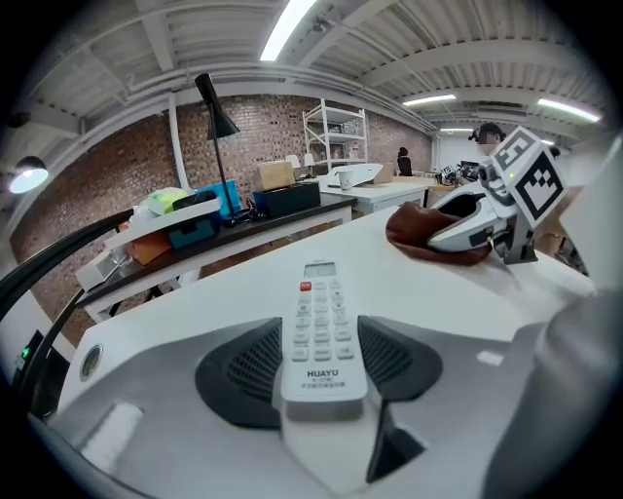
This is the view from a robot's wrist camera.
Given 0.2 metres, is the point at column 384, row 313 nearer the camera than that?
yes

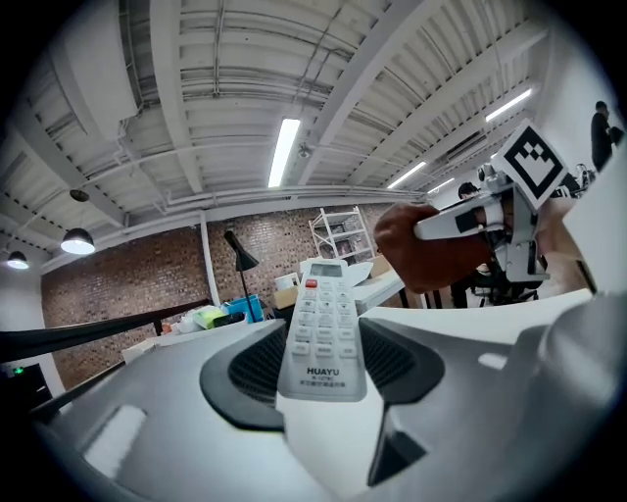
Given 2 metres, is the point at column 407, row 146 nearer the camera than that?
no

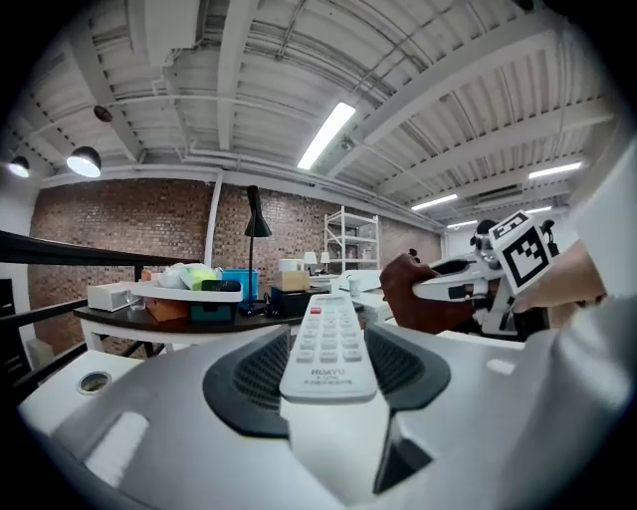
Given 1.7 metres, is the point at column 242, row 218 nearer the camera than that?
no

